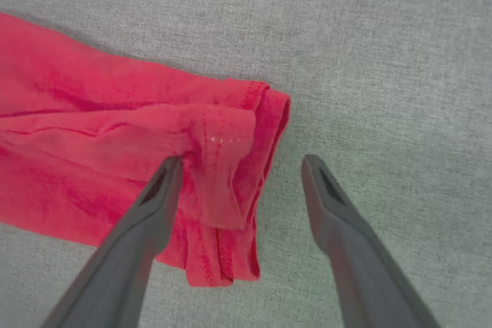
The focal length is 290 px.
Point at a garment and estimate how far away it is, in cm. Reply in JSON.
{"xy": [19, 126], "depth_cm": 14.6}
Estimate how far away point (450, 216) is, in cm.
13.0
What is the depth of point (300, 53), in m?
0.143
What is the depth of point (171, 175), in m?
0.095
